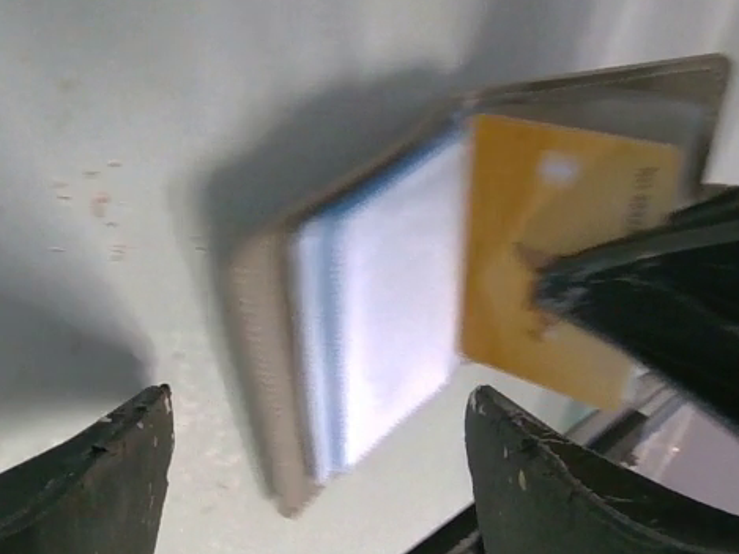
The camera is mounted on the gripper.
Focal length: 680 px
- I need to know: is the point at 371,304 nearer the camera than the point at 616,521 is?
Options: Yes | No
- No
- How far from the camera would you say the point at 82,502 is?
Options: 0.026 meters | 0.047 meters | 0.153 meters | 0.085 meters
- 0.085 meters
- how far away is the point at 711,291 from the camera in this shot
Options: 0.115 meters | 0.163 meters | 0.081 meters | 0.233 meters
- 0.163 meters
- Please tell me the depth of the point at 632,191 as seen from the camera.
Options: 0.173 meters | 0.116 meters
- 0.173 meters
- What's the distance to the point at 301,109 from the camera position?
Options: 0.148 meters | 0.045 meters | 0.067 meters | 0.100 meters
- 0.148 meters
- How much distance separates the camera from the point at 383,427?
Options: 0.211 meters | 0.613 meters | 1.045 meters | 0.359 meters
- 0.211 meters
- Tell me how far it is between the point at 383,427 and the point at 616,521.
Options: 0.069 meters | 0.137 meters | 0.034 meters
- 0.137 meters
